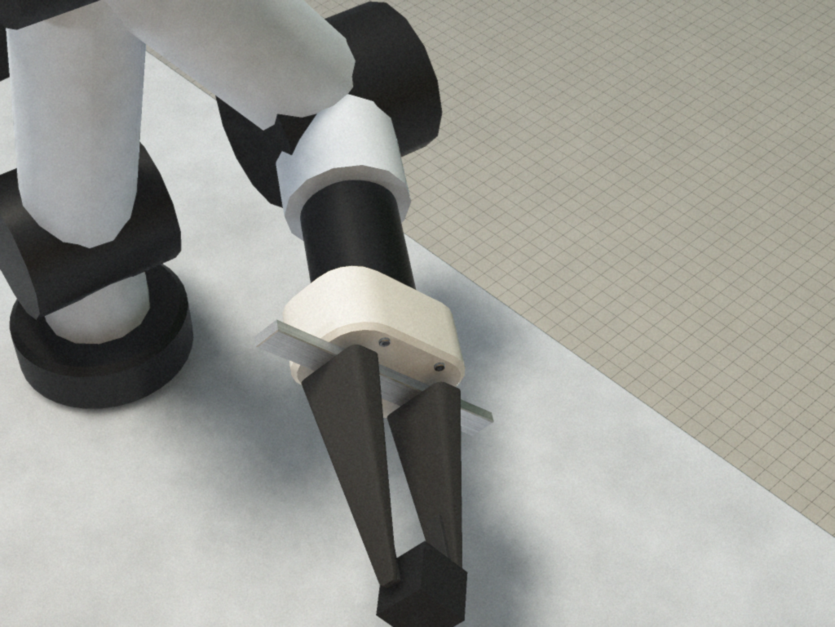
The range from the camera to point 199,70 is 0.625 metres.
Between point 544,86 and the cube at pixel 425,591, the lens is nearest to the cube at pixel 425,591.
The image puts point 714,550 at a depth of 0.749 metres.
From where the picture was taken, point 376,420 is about 0.574 metres away.
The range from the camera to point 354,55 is 0.684 metres.
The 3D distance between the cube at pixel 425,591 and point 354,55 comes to 0.272 metres.
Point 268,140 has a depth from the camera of 0.686 metres.
